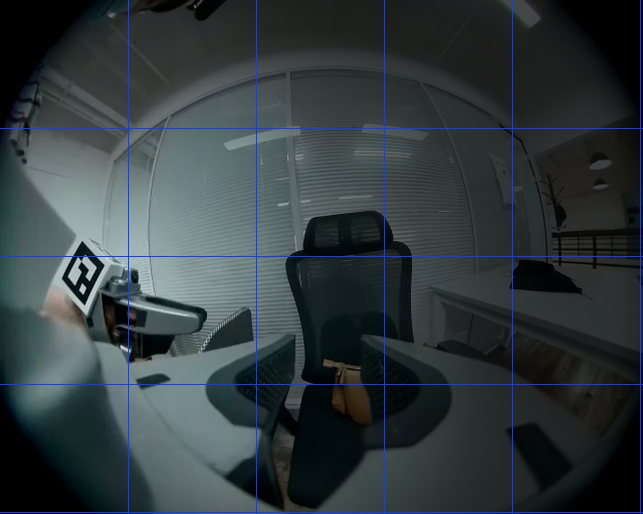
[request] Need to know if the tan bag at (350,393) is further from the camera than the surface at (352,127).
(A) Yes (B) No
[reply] (B) No
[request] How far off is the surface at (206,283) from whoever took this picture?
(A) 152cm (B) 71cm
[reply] (B) 71cm
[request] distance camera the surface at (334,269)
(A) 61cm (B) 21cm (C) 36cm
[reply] (A) 61cm
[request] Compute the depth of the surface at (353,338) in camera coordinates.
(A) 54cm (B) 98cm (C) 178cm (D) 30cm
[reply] (A) 54cm
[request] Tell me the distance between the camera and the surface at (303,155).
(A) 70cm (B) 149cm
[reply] (A) 70cm
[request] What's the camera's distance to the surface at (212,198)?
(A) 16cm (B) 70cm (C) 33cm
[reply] (B) 70cm
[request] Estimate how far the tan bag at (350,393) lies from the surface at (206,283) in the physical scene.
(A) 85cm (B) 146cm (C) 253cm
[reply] (A) 85cm
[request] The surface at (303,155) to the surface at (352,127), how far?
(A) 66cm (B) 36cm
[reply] (B) 36cm
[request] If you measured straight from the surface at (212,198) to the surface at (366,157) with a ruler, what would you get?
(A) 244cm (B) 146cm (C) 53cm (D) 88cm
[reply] (D) 88cm
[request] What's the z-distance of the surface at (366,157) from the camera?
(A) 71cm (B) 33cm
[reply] (A) 71cm
